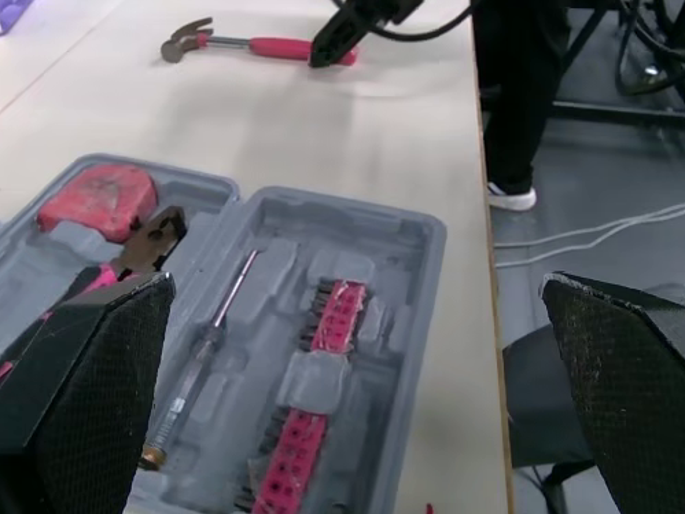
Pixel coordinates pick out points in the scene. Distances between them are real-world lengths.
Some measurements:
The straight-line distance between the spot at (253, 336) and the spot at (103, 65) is 354mm.
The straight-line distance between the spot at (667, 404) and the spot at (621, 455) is 14mm.
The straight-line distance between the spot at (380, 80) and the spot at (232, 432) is 344mm.
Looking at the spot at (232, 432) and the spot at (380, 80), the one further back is the spot at (380, 80).
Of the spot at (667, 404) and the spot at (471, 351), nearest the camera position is the spot at (667, 404).
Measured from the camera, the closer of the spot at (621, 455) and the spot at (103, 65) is the spot at (621, 455).
